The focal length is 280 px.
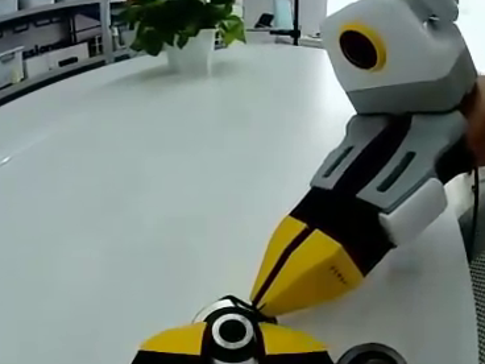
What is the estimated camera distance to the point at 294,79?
0.67 metres

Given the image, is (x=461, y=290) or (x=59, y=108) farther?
(x=59, y=108)

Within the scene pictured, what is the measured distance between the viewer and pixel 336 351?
0.13m

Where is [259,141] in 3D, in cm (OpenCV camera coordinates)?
(2.2, -5.0, 34.4)

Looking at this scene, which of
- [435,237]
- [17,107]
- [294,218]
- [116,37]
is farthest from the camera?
[116,37]

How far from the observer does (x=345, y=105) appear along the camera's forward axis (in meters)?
0.50

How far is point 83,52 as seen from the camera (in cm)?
205.6

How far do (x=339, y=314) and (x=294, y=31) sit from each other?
211.1 centimetres

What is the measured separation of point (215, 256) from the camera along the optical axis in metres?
0.19

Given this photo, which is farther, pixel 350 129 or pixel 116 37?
pixel 116 37

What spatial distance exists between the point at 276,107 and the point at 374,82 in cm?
34.4

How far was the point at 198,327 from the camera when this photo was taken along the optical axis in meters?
0.10

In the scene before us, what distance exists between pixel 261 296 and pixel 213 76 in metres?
0.65

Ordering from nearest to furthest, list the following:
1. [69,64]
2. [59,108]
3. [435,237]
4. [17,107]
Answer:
[435,237], [59,108], [17,107], [69,64]

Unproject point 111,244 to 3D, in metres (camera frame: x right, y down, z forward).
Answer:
(-0.100, 0.046, 0.191)

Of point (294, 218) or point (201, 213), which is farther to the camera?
point (201, 213)

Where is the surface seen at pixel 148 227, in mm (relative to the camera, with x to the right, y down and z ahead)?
(-74, 35, 209)

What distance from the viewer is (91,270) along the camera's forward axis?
0.17 metres

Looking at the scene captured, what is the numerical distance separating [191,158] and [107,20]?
94.24 inches

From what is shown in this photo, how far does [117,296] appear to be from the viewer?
0.15 meters

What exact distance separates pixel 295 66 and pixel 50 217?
851mm

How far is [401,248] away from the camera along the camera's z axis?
0.19m

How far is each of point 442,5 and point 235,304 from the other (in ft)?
0.61
